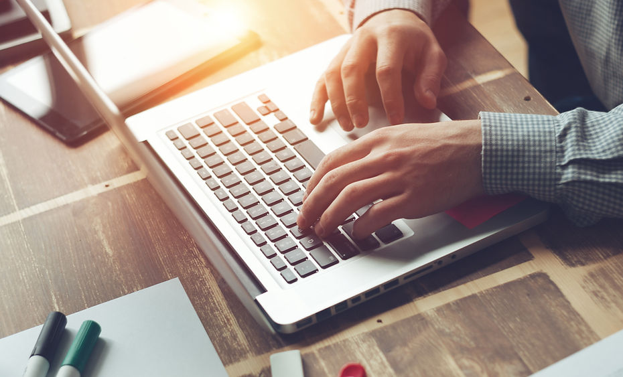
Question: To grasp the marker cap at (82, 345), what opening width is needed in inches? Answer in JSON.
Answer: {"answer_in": 0.6}

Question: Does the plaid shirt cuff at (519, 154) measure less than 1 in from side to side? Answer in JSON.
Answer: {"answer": false}

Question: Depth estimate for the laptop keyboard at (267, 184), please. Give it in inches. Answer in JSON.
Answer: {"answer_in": 30.4}

